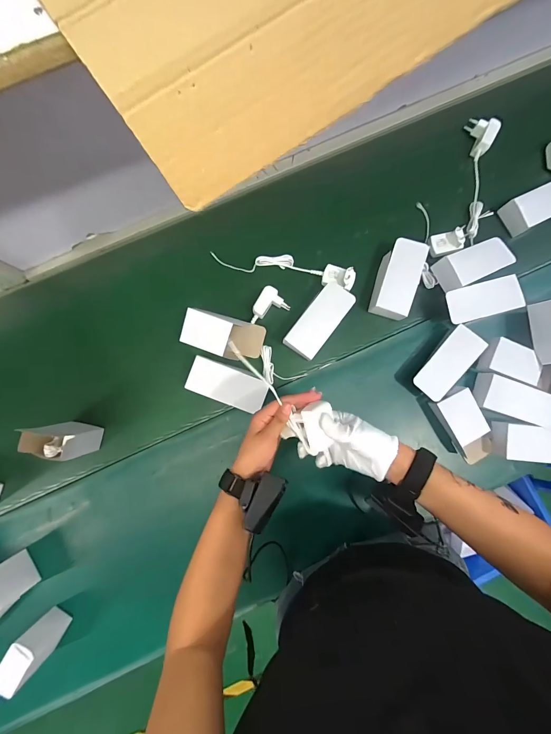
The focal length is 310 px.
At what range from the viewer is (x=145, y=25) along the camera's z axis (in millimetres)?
166

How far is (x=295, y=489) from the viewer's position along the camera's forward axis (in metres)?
0.580

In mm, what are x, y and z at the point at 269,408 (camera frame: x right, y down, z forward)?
(-8, 57, 424)

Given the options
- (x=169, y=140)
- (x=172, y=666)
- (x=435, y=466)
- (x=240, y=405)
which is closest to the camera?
(x=169, y=140)

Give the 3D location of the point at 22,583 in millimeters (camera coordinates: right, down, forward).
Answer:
(-445, 382, 541)

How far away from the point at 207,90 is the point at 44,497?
0.710 meters

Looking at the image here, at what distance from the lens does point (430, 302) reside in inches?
23.99

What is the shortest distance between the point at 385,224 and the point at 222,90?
55.5 cm

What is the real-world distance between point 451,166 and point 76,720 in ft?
8.477

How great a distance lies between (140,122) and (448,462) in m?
0.666

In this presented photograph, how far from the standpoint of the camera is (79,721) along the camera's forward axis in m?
1.447

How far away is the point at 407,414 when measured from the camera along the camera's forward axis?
60.0 cm

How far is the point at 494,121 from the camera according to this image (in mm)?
613

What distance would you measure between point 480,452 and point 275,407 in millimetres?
441

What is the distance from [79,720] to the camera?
1449 mm

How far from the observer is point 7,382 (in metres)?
0.841

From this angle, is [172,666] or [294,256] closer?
[172,666]

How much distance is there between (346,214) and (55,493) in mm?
794

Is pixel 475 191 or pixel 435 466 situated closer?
pixel 435 466

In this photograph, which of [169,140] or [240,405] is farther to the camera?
[240,405]

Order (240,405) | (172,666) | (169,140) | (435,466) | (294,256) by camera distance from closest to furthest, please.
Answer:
(169,140) < (172,666) < (435,466) < (240,405) < (294,256)

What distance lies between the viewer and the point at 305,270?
616mm

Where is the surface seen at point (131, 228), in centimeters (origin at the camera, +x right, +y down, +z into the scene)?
(-30.1, -28.9, 64.1)
